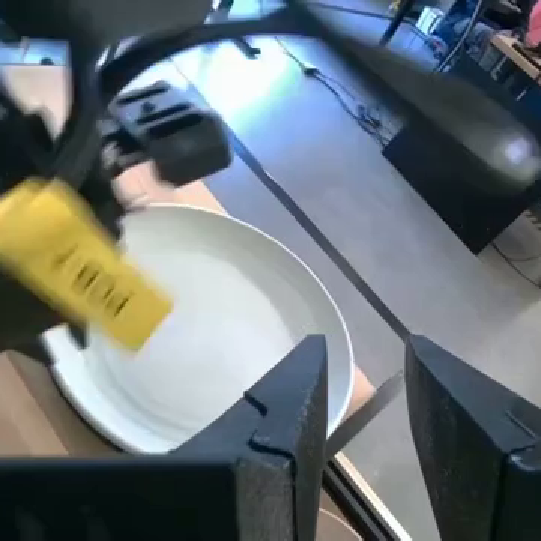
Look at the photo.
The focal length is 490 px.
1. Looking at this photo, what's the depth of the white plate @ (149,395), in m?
approximately 0.287 meters
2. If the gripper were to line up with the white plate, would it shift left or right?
left
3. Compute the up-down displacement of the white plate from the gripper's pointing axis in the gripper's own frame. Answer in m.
0.114 meters down
